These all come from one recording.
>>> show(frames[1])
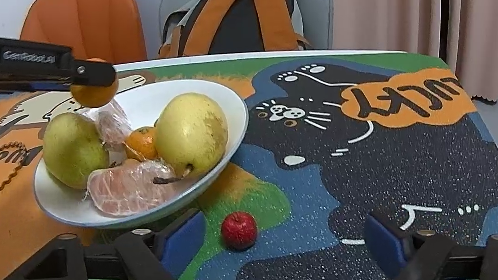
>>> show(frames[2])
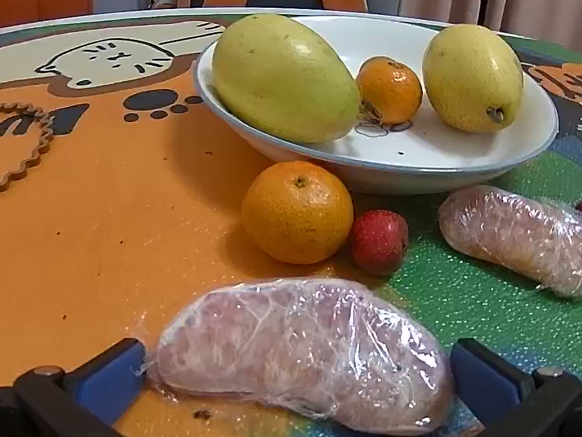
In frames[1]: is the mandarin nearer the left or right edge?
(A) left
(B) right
(A)
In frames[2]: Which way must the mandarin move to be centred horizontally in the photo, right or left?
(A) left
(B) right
(A)
